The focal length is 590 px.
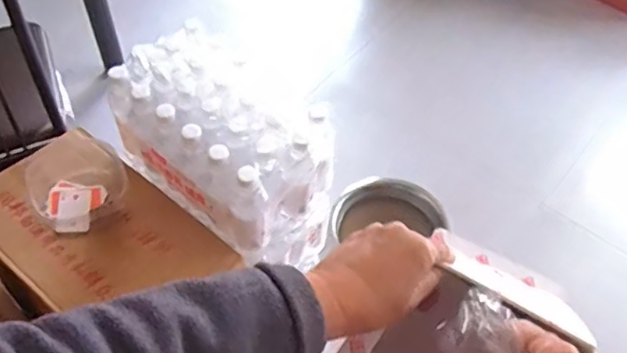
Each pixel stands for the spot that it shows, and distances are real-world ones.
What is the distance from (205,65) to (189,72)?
3.2 centimetres

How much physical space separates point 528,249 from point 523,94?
658 millimetres

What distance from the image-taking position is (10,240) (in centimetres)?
101.8

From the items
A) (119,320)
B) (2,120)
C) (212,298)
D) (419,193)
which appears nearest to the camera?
(119,320)

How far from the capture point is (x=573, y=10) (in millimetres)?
2472

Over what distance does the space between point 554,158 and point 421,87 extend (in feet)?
1.708

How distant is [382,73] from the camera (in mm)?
2210

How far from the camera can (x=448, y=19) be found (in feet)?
7.865

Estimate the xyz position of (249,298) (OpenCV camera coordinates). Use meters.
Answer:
(-0.039, 0.074, 0.350)

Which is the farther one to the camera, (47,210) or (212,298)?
(47,210)

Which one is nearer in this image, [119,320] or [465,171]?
[119,320]

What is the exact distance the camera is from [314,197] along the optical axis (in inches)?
43.76

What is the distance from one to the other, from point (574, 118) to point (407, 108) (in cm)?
62.2

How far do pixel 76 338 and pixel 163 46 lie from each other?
86.6 centimetres

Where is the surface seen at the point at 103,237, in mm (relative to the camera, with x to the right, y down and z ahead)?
(-377, 109, 1039)

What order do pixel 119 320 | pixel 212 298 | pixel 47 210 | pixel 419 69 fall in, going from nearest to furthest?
pixel 119 320 < pixel 212 298 < pixel 47 210 < pixel 419 69

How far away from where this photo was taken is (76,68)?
187.0 centimetres

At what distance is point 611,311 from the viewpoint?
185.1 centimetres

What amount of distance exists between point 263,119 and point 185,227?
0.250 metres

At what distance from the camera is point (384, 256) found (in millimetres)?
408

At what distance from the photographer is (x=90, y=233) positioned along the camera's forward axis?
1031 mm

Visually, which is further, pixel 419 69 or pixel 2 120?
pixel 419 69

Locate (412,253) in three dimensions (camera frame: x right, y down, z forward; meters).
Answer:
(0.068, 0.054, 0.407)
